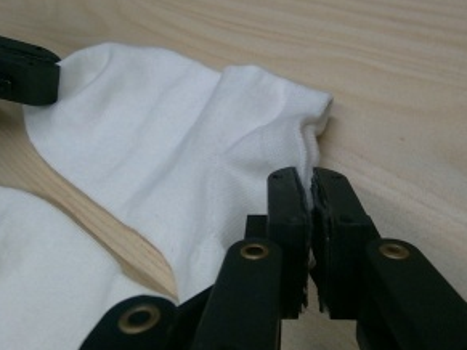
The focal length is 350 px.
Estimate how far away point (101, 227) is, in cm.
14.3
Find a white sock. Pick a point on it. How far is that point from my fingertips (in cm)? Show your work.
Where the fingertips would meet: pixel (301, 195), depth ≈ 11.2 cm
White sock: pixel (167, 134), depth ≈ 14.8 cm
Ahead = object depth − fingertip depth = 14.8 − 11.2 = 3.6 cm
Right of the fingertips ≈ -5.4 cm
Down from the fingertips ≈ -2.4 cm
Straight-line distance = √(ahead² + right² + down²) = √(3.6² + (-5.4)² + (-2.4)²) = 6.9 cm
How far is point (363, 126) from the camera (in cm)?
13.5
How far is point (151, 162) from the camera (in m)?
0.141
